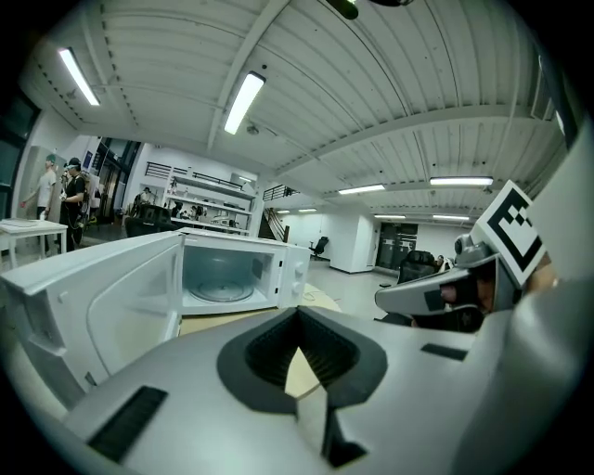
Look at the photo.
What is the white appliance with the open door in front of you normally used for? Heating food
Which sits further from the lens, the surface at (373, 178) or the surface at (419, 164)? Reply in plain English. Of the surface at (419, 164) and the surface at (373, 178), the more remote from the camera is the surface at (373, 178).
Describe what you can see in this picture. A wide fisheye view shows a gripper in front of an open white microwave in a large, bright room with shelves, ceiling lights and people in the background.
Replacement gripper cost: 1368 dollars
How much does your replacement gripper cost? The replacement gripper costs 1368 dollars.
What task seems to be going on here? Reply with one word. Microwaving
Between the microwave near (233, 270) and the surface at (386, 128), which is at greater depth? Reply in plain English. When the microwave near (233, 270) and the surface at (386, 128) are compared by camera distance, the farther is the surface at (386, 128).
